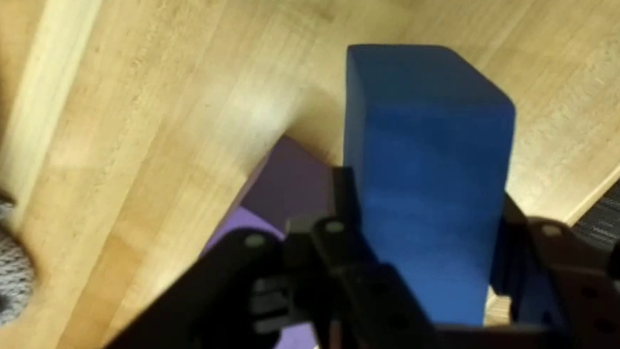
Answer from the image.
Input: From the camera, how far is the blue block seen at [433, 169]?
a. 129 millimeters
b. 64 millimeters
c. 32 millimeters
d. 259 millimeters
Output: a.
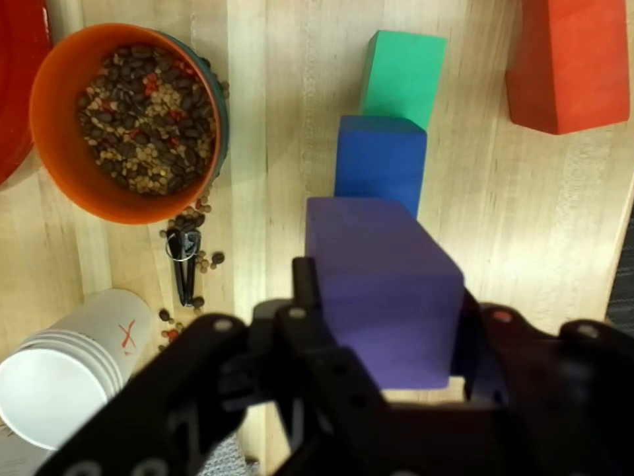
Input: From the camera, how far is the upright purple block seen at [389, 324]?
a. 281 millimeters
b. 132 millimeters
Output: b.
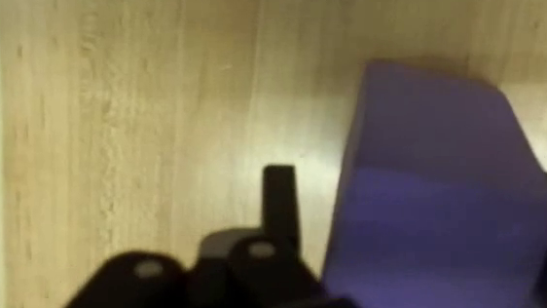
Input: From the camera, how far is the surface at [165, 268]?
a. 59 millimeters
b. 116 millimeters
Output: b.
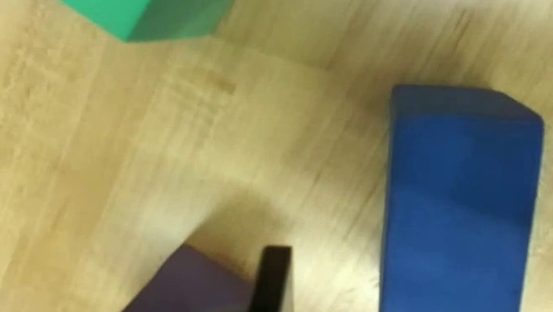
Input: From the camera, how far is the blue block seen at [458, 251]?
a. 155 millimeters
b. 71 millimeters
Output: a.
